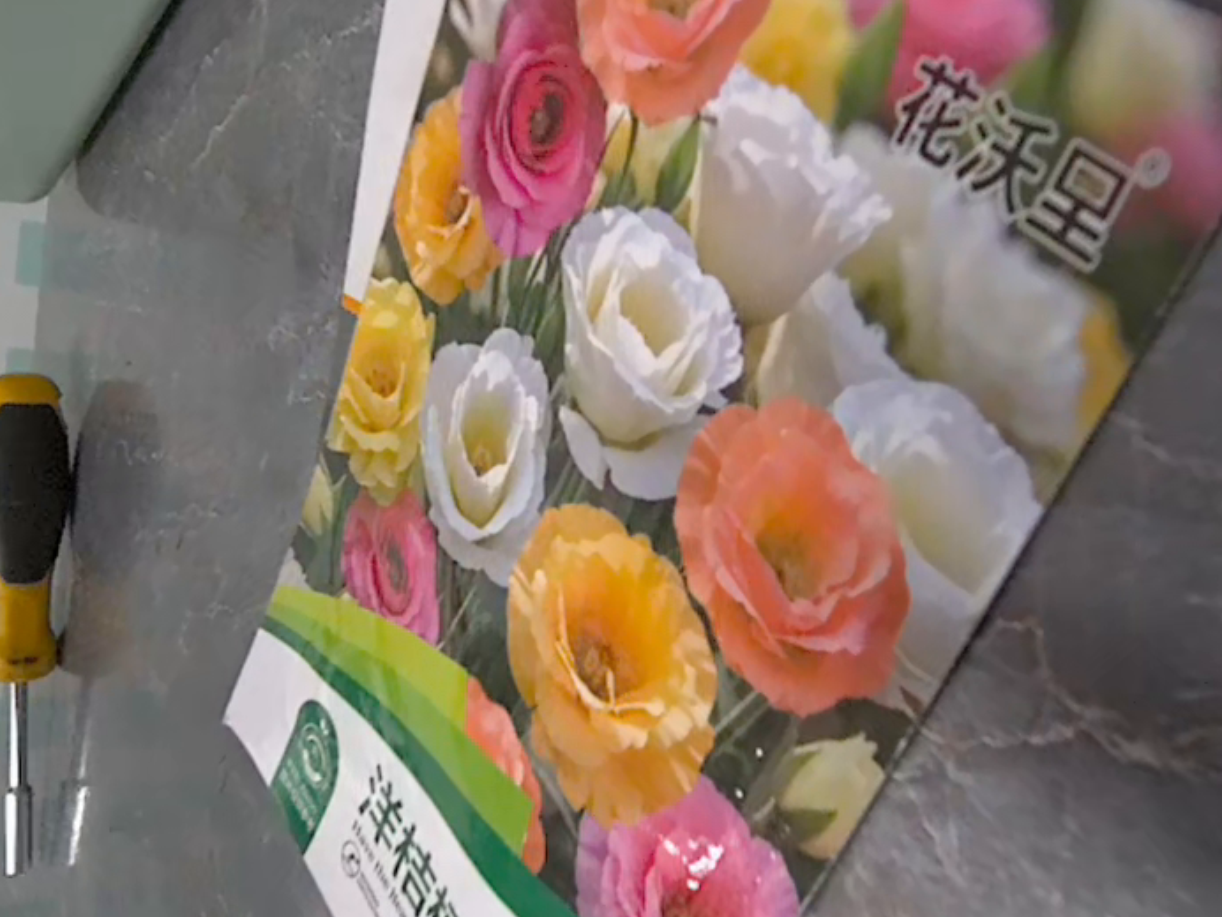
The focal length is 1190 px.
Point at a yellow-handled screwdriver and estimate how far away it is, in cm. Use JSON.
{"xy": [25, 483], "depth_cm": 43.0}
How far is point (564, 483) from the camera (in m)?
0.161
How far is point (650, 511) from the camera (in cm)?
14.8
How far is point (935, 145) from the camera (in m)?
0.118
